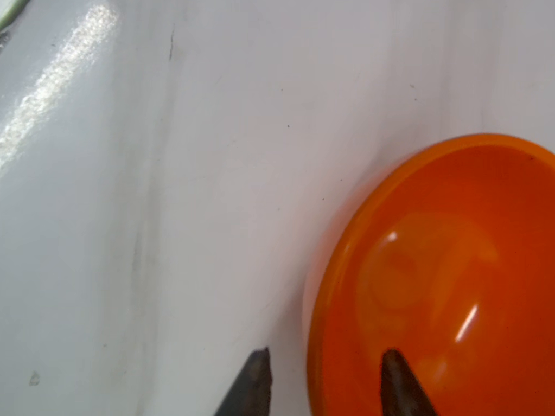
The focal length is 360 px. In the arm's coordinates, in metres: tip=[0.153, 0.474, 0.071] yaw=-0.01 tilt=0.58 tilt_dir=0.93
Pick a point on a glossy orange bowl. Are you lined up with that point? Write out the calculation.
Glossy orange bowl: pixel (467, 274)
Where the gripper would land: (276, 303)
Error right in the image ≈ 0.070 m
Error up in the image ≈ 0.012 m
Image right, in the arm's axes = (cos(yaw), sin(yaw)) = (cos(-0.01), sin(-0.01)) = (1.000, -0.010)
Image up, in the arm's axes = (-sin(yaw), cos(yaw)) = (0.010, 1.000)
Move = error right × image right + error up × image up = 0.070 × (1.000, -0.010) + 0.012 × (0.010, 1.000) = (0.070, 0.011) m
Goal = tip + move = (0.153, 0.474) + (0.070, 0.011) = (0.223, 0.485) m
Length of the move = √(0.070² + 0.011²) = 0.071 m
Lined up (within 0.02 m)? 0.071 ≥ 0.02, so no
